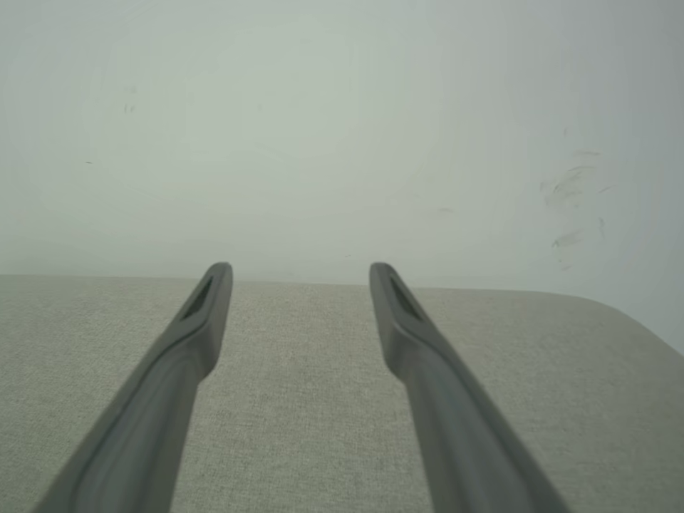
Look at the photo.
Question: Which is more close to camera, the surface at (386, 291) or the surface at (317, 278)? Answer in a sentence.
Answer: I'd say the surface at (386, 291).

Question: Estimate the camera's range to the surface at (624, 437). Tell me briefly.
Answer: Roughly 10.9 inches from the viewpoint.

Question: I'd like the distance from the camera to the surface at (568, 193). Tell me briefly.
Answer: Roughly 23.6 inches.

